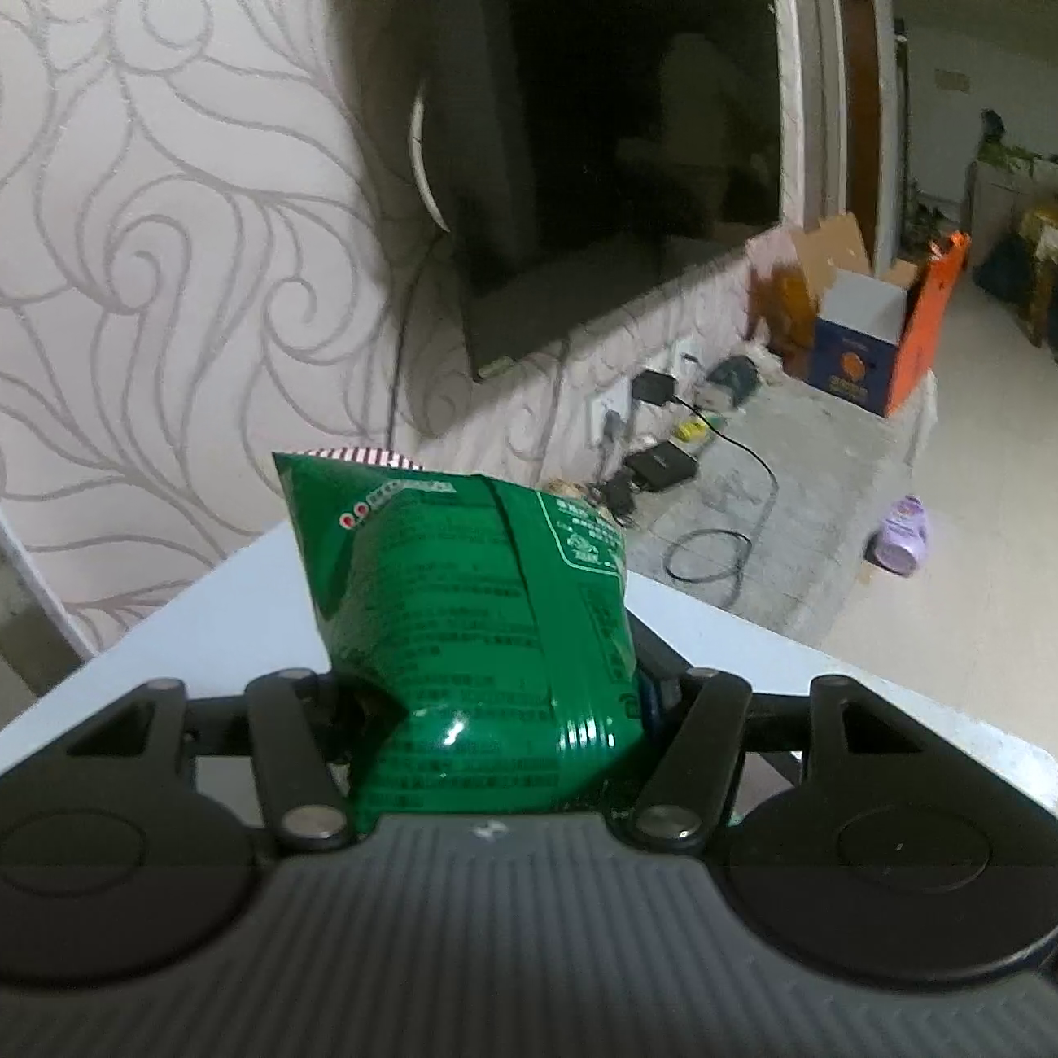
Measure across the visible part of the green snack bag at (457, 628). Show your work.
Physical size ≈ 5.3 cm
Opposite edges: (325, 647), (625, 605)
Apparent size = √((625 - 325)² + (647 - 605)²) = 303 px
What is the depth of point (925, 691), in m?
1.072
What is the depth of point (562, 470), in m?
0.908
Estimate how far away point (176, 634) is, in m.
0.355
